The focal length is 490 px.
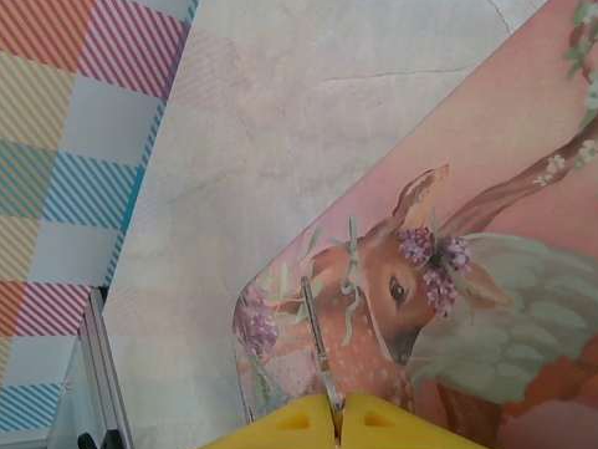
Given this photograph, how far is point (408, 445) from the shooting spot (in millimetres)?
70

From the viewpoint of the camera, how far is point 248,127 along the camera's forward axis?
349 mm

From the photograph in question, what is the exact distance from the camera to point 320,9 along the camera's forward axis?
294 mm

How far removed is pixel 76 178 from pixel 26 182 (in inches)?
1.93

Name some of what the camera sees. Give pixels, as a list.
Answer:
- key [321, 350]

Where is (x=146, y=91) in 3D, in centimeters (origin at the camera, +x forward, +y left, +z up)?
(55.6, 16.9, 14.7)

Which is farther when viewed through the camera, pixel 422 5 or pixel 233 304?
pixel 233 304

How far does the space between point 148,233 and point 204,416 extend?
21.0 cm

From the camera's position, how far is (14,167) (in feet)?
1.756

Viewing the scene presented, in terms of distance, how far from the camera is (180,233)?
0.424 meters

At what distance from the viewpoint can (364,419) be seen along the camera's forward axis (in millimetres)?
79

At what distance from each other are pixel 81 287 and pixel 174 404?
12.62 inches

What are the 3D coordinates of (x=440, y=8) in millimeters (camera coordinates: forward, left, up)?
(214, -63, 96)

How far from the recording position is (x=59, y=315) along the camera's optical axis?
650 mm

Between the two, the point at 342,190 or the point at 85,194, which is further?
the point at 85,194

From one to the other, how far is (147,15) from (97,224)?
250 mm

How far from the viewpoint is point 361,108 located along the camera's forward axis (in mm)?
250

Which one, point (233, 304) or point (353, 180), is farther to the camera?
point (233, 304)
